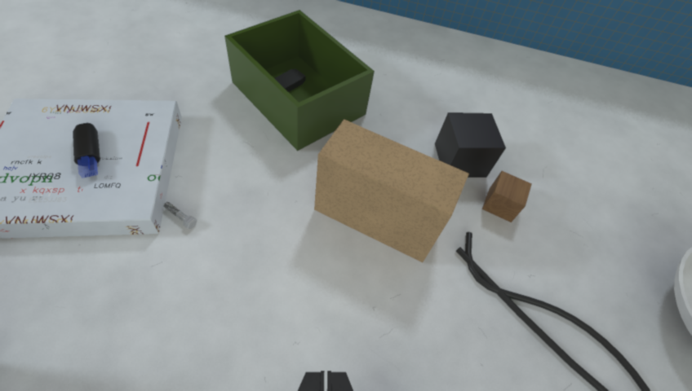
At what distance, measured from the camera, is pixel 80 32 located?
1.503 feet

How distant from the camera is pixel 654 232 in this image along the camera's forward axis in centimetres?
37.9

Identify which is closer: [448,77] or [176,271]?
[176,271]

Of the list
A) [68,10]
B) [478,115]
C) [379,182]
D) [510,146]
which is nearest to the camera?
[379,182]

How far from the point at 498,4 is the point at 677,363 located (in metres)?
0.429

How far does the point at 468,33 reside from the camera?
1.776 ft

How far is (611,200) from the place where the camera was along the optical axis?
1.301 feet

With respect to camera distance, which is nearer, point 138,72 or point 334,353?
point 334,353

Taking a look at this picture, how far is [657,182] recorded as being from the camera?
418mm

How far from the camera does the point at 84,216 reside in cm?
30.2

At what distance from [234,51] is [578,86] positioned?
0.418 m

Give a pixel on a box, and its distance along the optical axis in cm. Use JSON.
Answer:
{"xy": [386, 189], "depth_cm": 28.3}

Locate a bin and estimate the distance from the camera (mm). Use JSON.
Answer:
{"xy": [311, 59], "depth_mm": 452}

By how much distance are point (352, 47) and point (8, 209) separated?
384mm

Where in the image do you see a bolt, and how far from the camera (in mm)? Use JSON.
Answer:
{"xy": [180, 215], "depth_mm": 328}

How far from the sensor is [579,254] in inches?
14.03

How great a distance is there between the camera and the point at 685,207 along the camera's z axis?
402mm

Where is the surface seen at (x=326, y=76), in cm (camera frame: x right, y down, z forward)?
(-2.2, -13.4, 44.5)

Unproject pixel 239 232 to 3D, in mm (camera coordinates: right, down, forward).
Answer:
(-90, 31, 333)

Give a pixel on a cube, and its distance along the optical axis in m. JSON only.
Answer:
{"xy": [507, 196], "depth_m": 0.348}

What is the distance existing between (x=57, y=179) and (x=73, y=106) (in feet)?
0.280

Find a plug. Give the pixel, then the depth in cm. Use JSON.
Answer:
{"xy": [86, 149], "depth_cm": 32.1}
